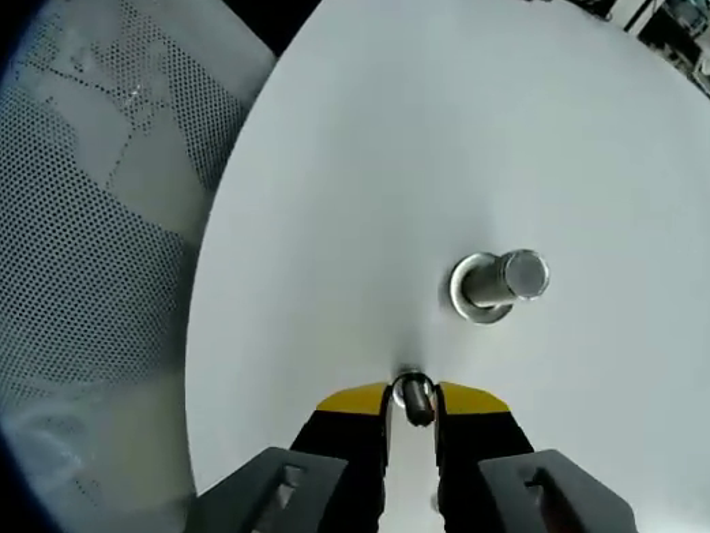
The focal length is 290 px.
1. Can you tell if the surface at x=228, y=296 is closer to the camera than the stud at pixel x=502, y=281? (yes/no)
No.
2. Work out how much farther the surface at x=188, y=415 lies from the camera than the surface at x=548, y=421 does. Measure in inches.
1
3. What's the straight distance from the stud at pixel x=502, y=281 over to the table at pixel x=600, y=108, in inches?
9
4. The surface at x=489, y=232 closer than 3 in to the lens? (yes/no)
No.
